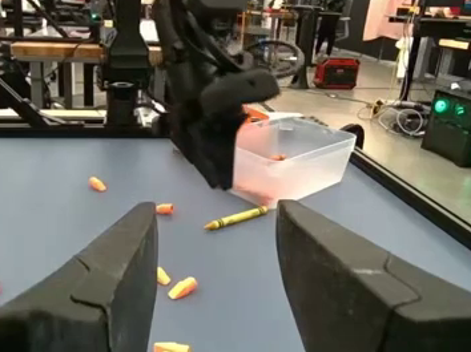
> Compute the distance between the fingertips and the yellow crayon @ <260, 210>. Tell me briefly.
Close to 16.3 in.
